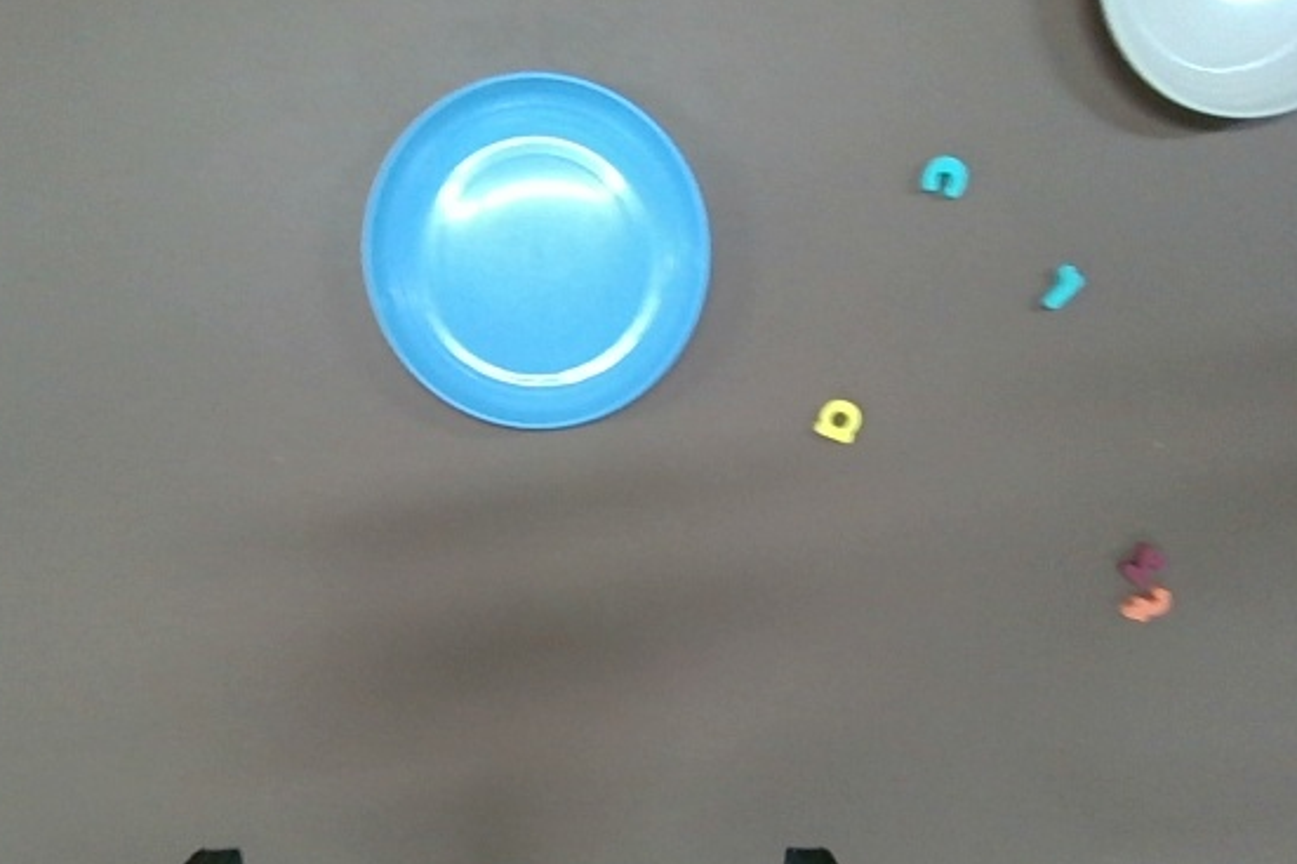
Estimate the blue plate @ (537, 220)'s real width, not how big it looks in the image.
Around 20.0 centimetres across.
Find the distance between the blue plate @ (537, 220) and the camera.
Maybe 53.4 centimetres.
